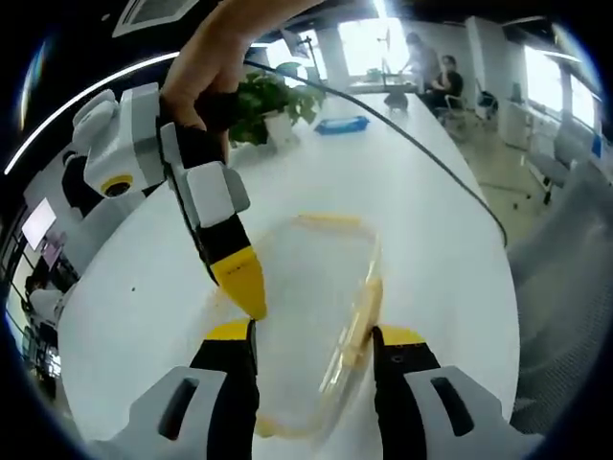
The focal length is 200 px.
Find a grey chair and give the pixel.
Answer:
(565, 268)

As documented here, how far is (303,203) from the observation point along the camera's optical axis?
34.2 centimetres

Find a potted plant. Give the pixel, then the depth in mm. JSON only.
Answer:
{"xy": [274, 96], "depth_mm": 479}

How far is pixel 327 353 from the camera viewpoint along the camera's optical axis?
16.1 cm

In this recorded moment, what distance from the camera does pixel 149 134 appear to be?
3.18 inches

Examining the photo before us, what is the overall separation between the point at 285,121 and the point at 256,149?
189 mm

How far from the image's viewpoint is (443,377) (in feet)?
0.16

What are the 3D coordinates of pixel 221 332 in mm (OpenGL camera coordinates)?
(-44, -49, -82)

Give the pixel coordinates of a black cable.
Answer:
(418, 145)

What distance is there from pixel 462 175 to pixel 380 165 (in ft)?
0.57

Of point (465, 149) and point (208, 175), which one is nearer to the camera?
point (208, 175)

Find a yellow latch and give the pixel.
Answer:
[361,316]

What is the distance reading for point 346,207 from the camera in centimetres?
30.9

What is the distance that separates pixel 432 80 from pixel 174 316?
339.0cm

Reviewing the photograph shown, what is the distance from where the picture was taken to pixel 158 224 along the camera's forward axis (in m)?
0.45

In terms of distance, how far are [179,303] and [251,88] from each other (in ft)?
1.79

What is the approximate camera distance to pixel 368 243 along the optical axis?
0.808 feet

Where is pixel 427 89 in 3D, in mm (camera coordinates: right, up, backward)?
(1673, 2032, -2051)

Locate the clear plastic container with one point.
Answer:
[316, 288]

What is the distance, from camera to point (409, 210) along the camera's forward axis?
27.1 cm

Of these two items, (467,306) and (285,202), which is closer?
(467,306)

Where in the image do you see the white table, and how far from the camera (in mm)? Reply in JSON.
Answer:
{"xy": [421, 240], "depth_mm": 227}

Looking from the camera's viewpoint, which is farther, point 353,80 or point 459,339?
point 353,80
